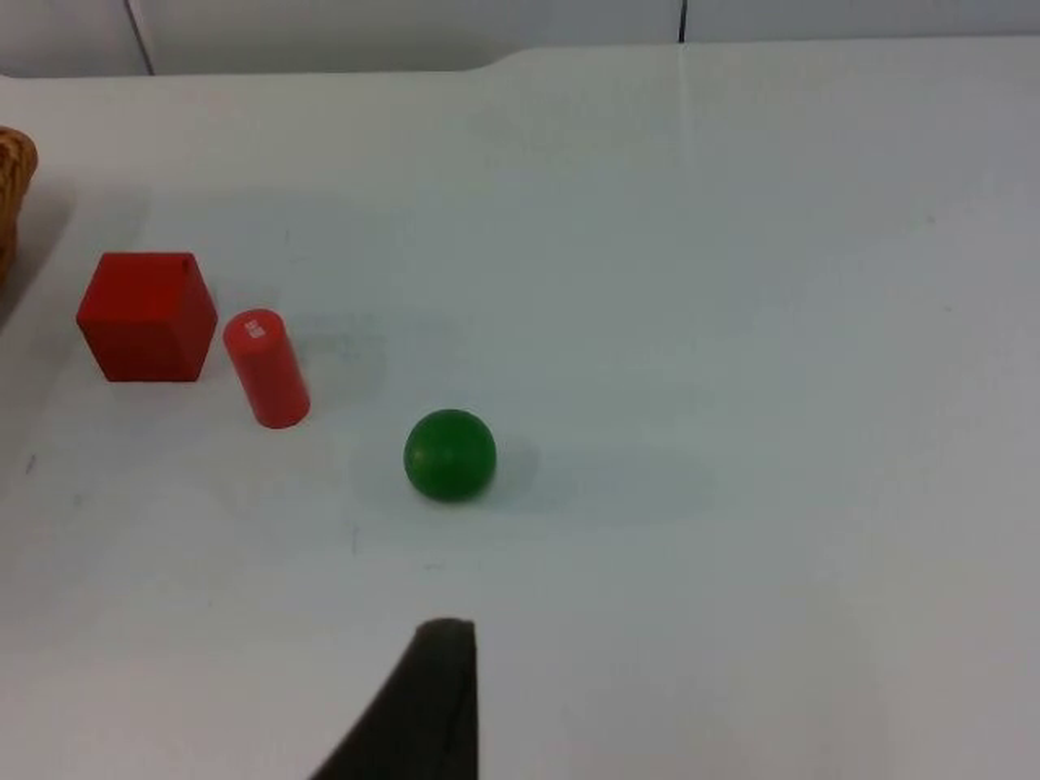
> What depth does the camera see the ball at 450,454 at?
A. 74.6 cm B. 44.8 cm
B
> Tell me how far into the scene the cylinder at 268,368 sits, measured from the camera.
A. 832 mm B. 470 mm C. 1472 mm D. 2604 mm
B
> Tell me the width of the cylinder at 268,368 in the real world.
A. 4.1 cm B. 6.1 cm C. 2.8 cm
C
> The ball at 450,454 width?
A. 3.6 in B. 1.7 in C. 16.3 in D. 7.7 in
B
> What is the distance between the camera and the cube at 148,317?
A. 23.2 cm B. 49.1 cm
B
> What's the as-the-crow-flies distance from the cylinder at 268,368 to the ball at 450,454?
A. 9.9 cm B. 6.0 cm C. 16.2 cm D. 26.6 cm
A
